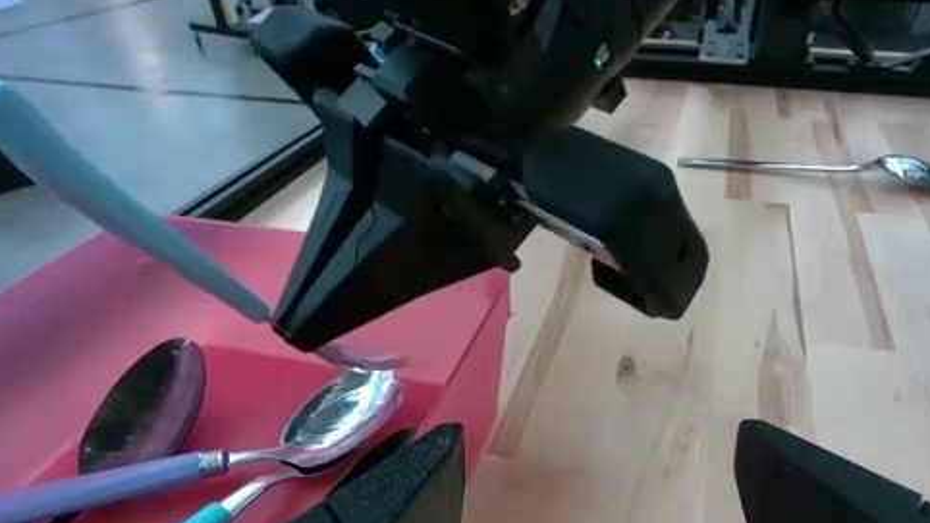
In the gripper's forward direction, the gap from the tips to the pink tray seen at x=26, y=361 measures 13.8 cm.
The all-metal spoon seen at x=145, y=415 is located 21.6 cm from the end effector's fingertips.
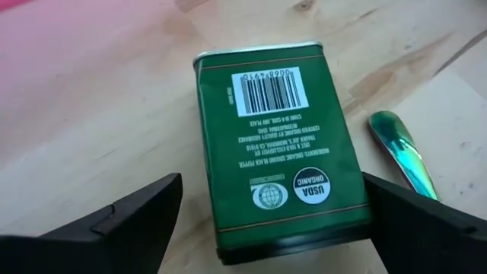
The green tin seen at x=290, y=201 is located 2.7 cm from the end effector's fingertips.
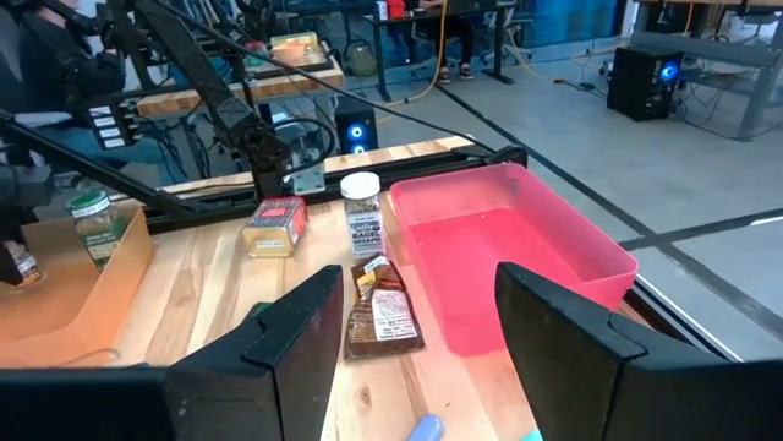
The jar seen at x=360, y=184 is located 37.8 cm from the end effector's fingertips.
